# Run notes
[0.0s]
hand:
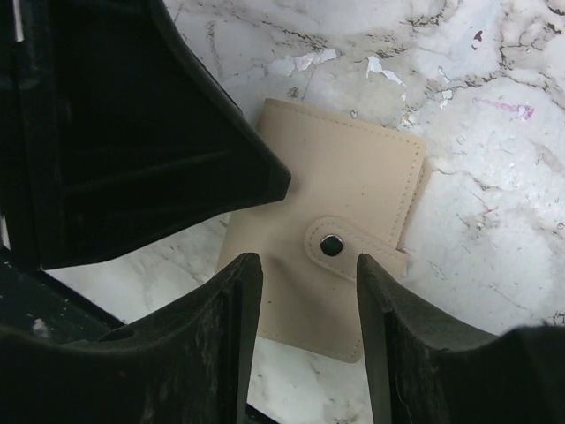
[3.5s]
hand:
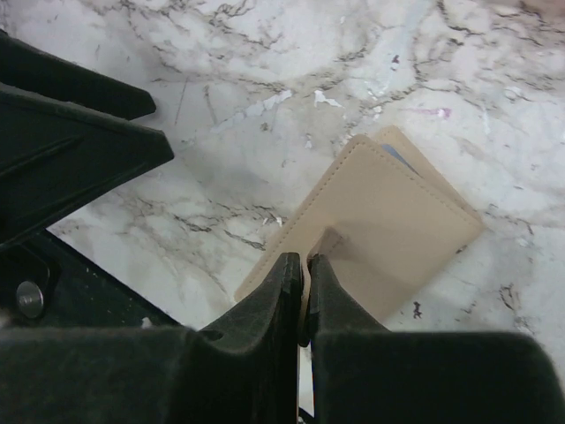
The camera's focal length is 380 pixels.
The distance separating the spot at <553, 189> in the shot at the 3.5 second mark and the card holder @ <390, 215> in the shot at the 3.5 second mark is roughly 8.2cm.
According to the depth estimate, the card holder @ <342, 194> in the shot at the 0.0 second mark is 16.7cm from the camera.
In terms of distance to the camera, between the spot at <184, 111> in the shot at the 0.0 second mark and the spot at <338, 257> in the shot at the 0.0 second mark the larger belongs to the spot at <338, 257> in the shot at the 0.0 second mark.
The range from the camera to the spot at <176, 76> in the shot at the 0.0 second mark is 9.9cm.
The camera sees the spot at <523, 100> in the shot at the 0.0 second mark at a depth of 15.7cm.
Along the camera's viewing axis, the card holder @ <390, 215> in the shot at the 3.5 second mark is 17.2cm out.
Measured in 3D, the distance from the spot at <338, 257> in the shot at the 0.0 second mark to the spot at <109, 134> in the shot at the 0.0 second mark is 10.2cm.
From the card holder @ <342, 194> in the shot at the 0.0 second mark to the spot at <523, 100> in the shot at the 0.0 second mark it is 9.0cm.
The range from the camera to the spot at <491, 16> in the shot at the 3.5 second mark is 17.9cm.
